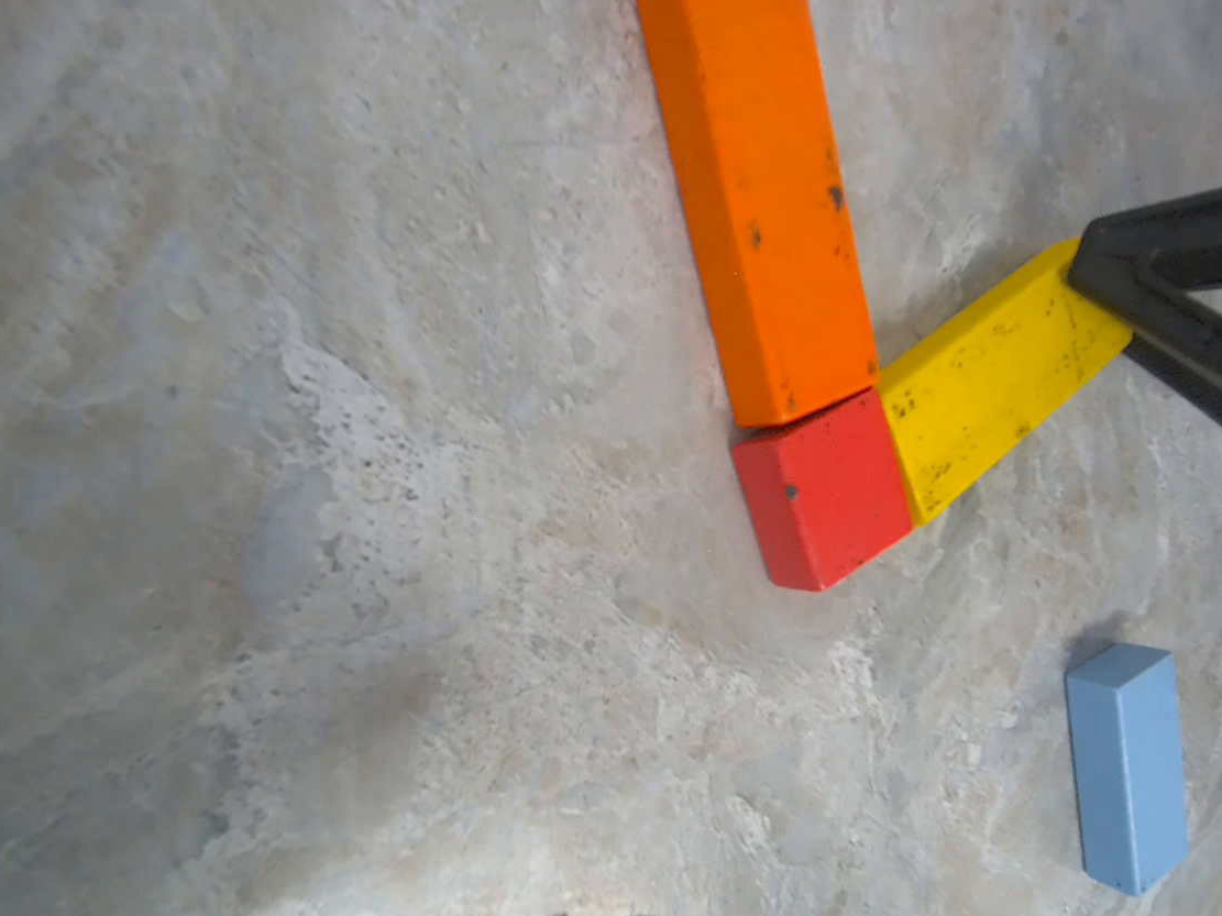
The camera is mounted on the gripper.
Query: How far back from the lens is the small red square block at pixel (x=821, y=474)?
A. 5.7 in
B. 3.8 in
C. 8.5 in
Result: A. 5.7 in
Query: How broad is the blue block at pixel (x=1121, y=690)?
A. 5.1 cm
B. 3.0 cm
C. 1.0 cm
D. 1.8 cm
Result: B. 3.0 cm
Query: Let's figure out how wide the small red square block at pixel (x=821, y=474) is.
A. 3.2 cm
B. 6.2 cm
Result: A. 3.2 cm
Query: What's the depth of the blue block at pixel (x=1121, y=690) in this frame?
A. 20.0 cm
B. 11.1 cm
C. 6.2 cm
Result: A. 20.0 cm
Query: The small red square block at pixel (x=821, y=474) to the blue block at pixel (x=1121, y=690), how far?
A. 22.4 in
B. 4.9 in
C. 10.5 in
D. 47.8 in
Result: B. 4.9 in
